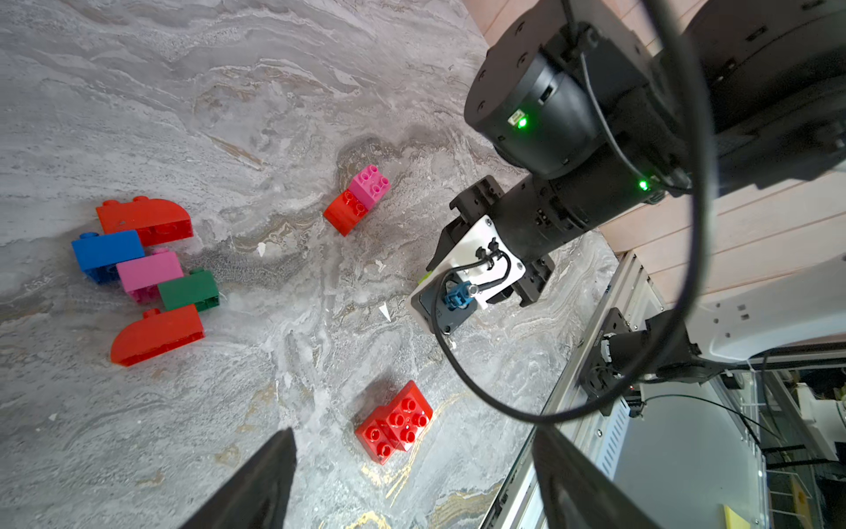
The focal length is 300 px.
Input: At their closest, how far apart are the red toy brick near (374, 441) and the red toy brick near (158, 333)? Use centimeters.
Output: 13.7 centimetres
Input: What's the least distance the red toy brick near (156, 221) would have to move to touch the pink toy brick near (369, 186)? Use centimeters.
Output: 13.9 centimetres
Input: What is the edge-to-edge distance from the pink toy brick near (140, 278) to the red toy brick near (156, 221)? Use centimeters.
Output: 1.4 centimetres
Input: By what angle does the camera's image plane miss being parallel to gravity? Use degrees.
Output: 51°
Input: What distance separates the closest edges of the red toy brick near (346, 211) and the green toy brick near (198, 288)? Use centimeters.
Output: 11.8 centimetres
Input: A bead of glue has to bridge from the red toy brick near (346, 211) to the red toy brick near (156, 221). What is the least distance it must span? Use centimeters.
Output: 11.1 centimetres
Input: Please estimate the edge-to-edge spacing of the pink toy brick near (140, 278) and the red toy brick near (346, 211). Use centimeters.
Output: 12.8 centimetres
